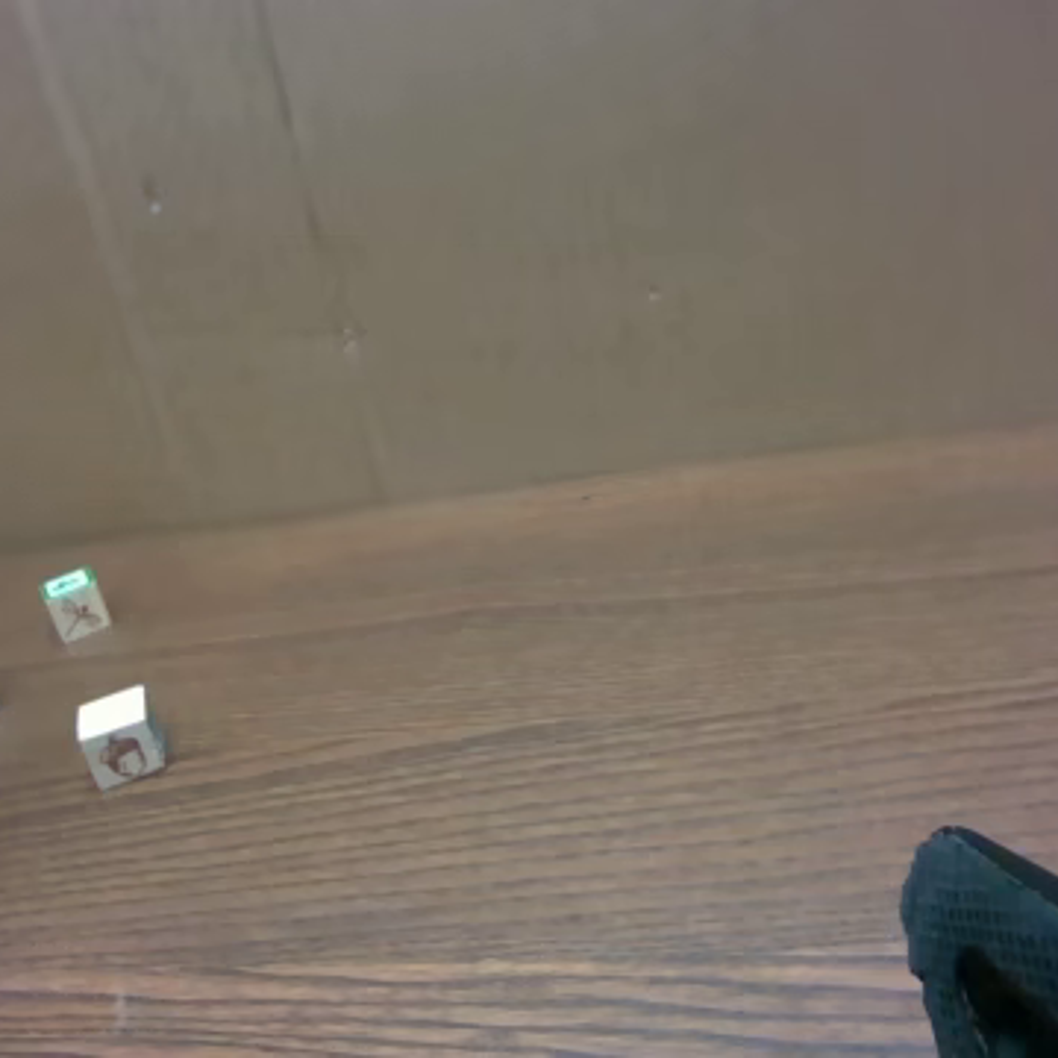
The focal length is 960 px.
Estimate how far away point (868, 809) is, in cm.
32.7
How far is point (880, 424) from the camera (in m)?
0.586
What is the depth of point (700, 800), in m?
0.347
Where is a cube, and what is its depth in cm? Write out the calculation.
Location: (119, 733)
Edge pixels: (105, 696), (134, 777)
Span in pixels = sqrt((134 - 105)^2 + (777 - 696)^2) = 86 px
Real span: about 3.8 cm
Depth = focal length * real span / span in pixels = 960 * 3.8 / 86 = 42.4 cm
